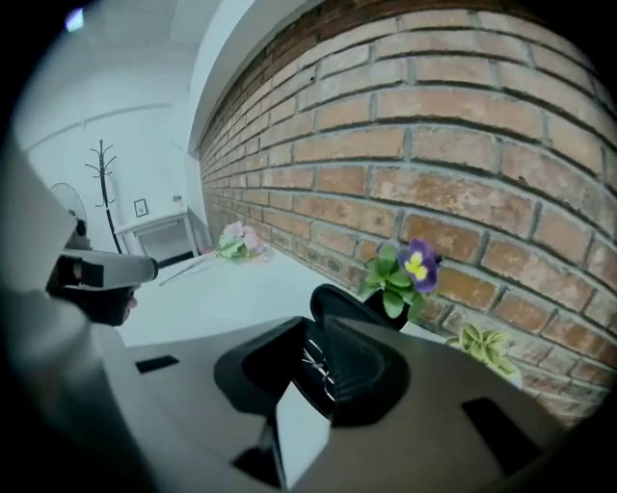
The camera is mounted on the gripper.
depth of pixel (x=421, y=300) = 5.1 inches
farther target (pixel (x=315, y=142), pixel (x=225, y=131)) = Pixel (x=225, y=131)
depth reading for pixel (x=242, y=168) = 20.6 inches
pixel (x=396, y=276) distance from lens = 5.5 inches
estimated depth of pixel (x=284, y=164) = 13.3 inches
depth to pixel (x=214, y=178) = 35.9 inches
